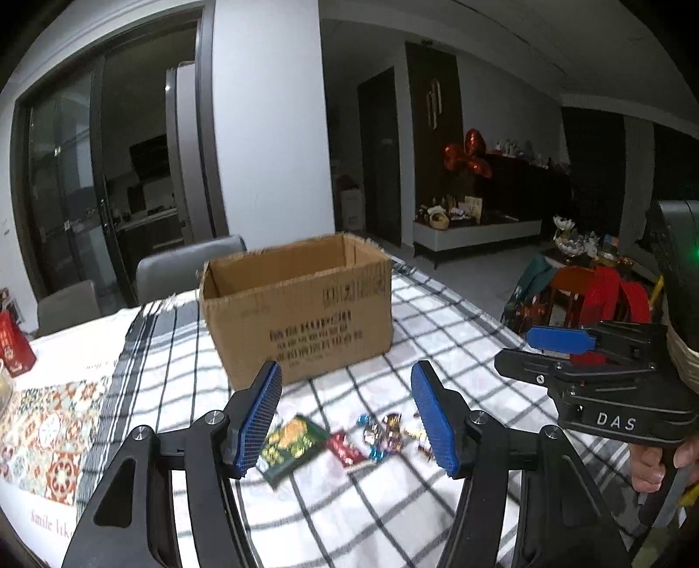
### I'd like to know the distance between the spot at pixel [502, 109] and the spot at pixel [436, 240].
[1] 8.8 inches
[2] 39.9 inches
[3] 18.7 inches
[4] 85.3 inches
[4]

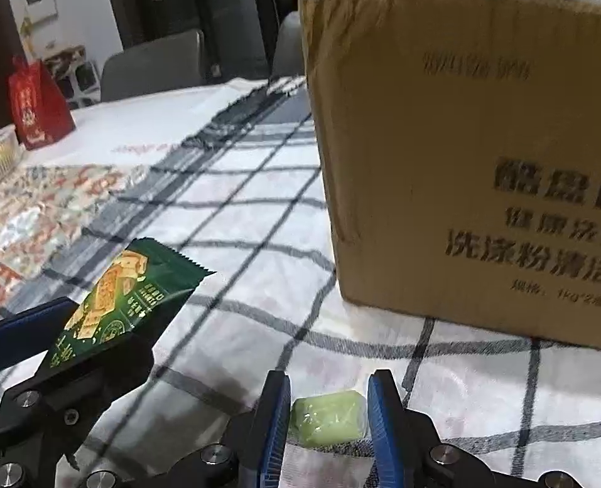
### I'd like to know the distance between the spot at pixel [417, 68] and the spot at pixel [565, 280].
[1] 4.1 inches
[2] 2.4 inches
[1]

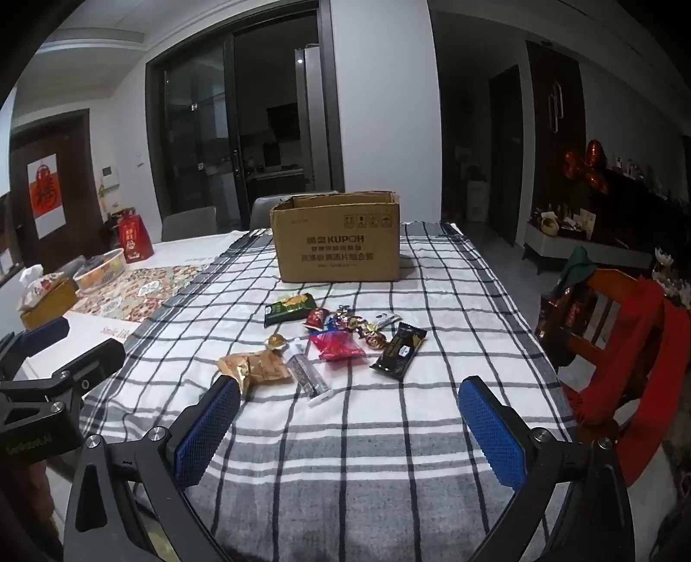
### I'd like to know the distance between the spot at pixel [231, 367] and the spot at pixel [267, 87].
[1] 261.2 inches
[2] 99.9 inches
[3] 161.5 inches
[3]

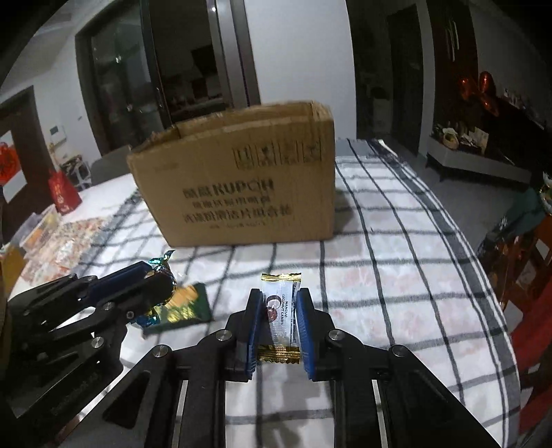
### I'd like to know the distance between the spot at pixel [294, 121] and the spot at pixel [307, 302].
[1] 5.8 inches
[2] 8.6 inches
[1]

